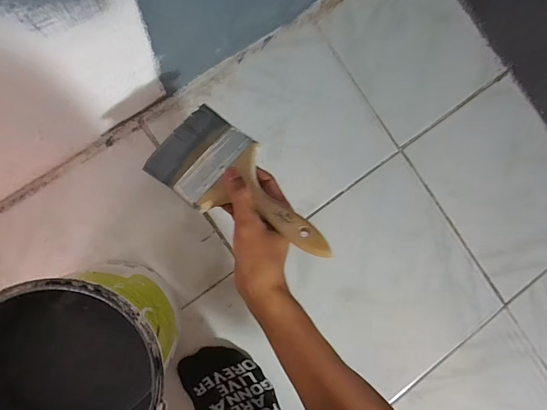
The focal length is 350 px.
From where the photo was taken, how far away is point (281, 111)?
507 mm

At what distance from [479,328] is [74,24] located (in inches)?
24.99

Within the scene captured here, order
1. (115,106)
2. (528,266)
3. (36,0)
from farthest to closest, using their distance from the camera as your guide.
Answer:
(528,266), (115,106), (36,0)

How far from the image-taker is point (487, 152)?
57.4cm

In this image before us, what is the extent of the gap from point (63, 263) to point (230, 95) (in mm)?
324

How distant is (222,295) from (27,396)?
0.242m

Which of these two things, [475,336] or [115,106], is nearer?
[115,106]

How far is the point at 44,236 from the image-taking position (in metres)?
0.463

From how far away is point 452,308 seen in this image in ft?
1.781

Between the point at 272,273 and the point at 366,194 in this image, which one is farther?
the point at 366,194

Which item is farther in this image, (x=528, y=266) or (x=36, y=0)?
(x=528, y=266)

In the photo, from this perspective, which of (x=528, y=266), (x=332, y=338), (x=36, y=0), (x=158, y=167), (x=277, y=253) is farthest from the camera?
(x=528, y=266)

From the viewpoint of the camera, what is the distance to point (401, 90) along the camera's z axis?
54.8 centimetres

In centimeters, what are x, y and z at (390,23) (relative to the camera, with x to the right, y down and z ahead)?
(18.4, -28.6, 54.8)

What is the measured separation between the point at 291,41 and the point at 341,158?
0.191m

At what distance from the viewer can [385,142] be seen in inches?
21.04

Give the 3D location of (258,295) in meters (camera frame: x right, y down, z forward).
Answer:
(-0.014, 0.088, 0.339)

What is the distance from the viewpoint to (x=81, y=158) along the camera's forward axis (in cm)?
47.9

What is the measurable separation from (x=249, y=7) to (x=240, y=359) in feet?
1.520

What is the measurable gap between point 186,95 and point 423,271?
439 millimetres

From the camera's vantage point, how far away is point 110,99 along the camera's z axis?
0.409m

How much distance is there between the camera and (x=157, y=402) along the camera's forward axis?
30.3 centimetres

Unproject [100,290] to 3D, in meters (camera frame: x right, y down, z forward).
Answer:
(-0.151, 0.074, 0.303)
